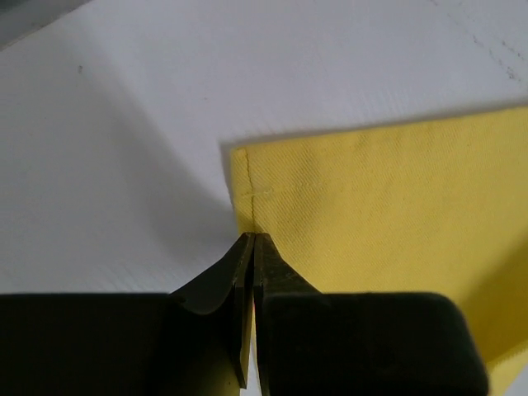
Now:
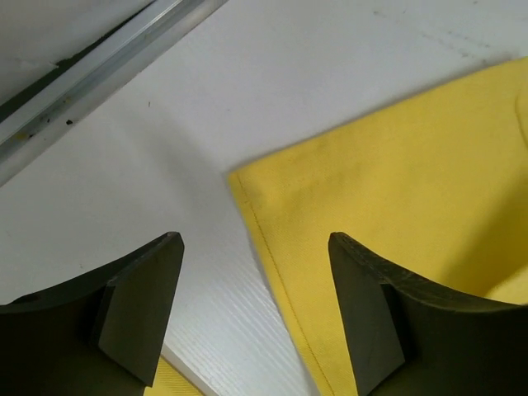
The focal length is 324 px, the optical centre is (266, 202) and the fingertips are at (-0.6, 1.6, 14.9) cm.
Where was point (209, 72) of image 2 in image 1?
[185, 33]
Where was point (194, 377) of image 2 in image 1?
out of view
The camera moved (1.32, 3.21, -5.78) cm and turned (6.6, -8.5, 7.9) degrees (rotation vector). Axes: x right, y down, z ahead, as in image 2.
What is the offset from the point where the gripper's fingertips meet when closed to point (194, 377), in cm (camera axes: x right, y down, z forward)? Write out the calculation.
Match in image 1: out of view, so can't triangulate
Estimated depth ≈ 21.0 cm
Right of the camera ≈ -4.7 cm
Down from the camera ≈ 11.5 cm
Offset = (right, down, depth) - fingertips = (-4.7, 11.5, 21.0) - (-0.6, 1.6, 14.9) = (-4.1, 9.9, 6.1) cm
Between the fingers? no
